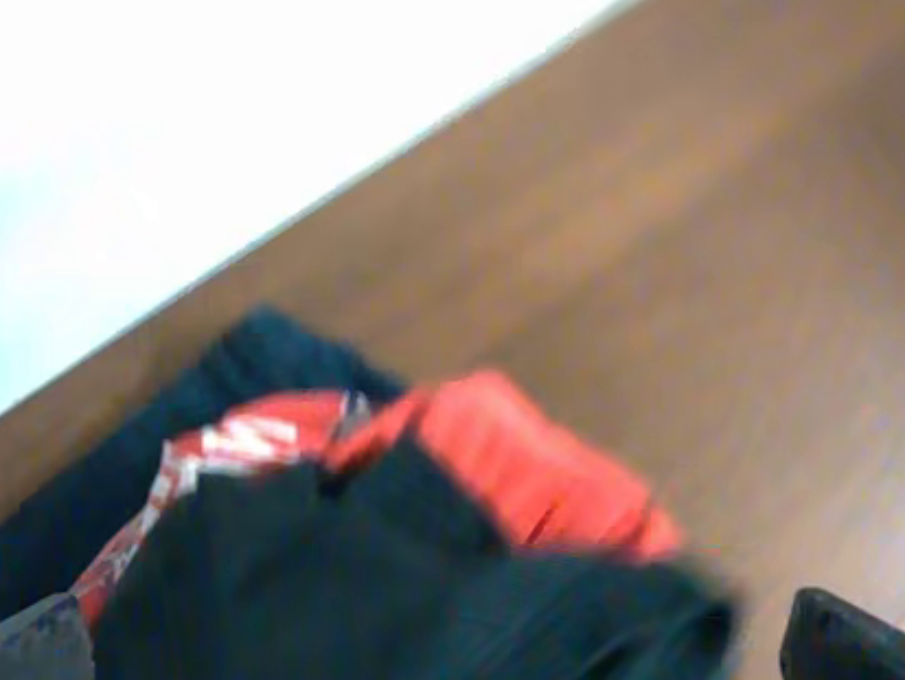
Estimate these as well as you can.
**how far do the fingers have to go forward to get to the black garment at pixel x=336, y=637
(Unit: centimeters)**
around 7.8cm

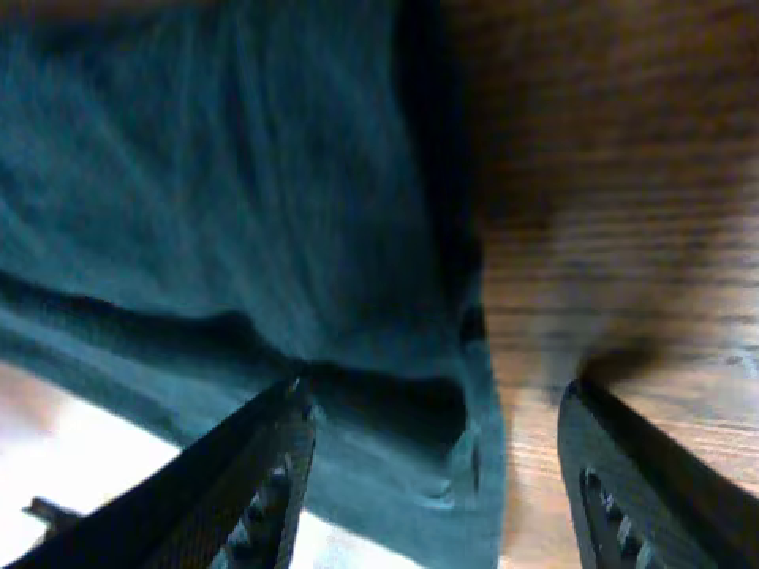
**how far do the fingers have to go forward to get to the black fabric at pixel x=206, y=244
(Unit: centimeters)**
around 1.9cm

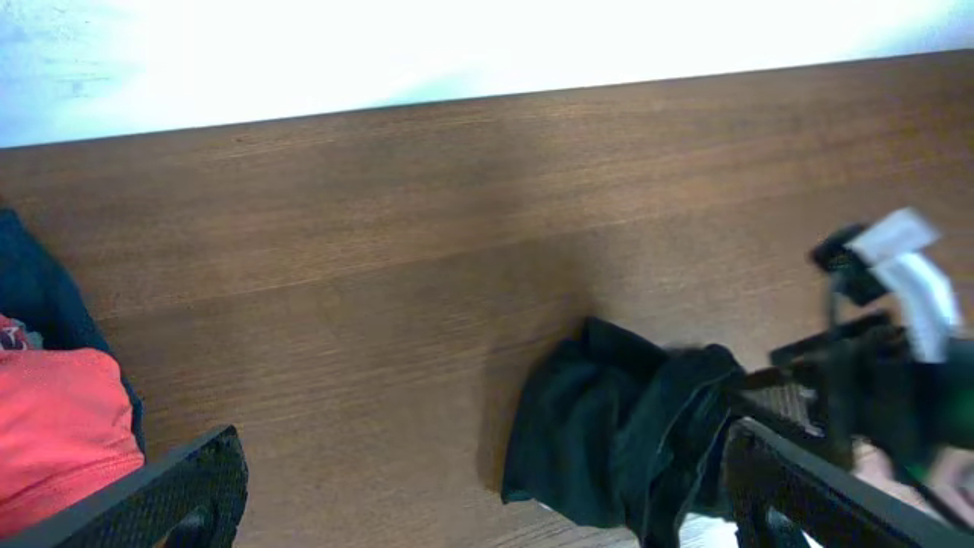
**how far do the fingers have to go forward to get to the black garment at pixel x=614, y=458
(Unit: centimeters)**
around 21.5cm

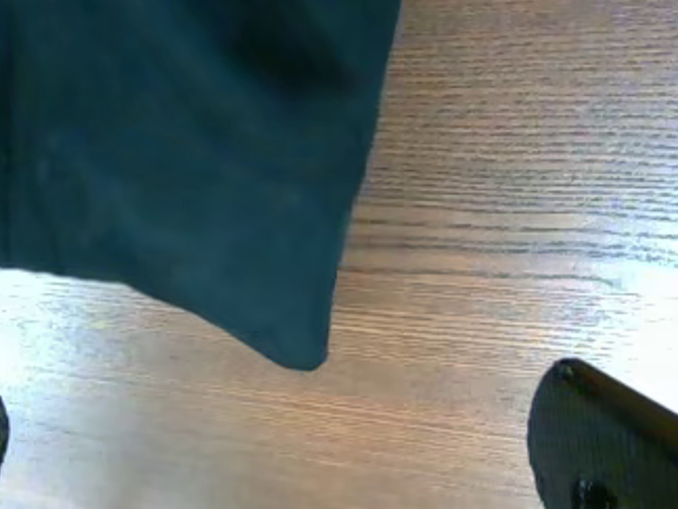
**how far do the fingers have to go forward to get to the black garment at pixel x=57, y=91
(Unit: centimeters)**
around 16.9cm

